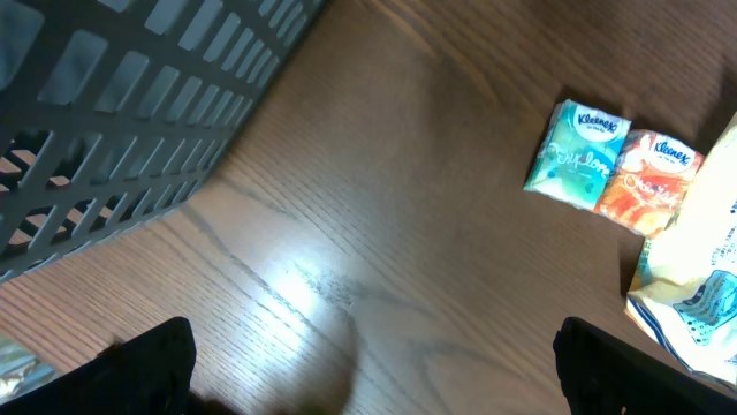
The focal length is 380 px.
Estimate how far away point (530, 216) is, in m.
0.320
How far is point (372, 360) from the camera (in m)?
0.342
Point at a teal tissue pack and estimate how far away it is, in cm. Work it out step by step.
Location: (587, 133)
Edge pixels: (561, 200), (594, 109)
Apparent size = sqrt((594 - 561)**2 + (200 - 109)**2) = 97 px
Actual size ~ 7.2 cm
Depth = focal length * actual size / apparent size = 380 * 7.2 / 97 = 28.2 cm
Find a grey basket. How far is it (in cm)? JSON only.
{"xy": [136, 76], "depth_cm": 15.2}
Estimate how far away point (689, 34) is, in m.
0.298
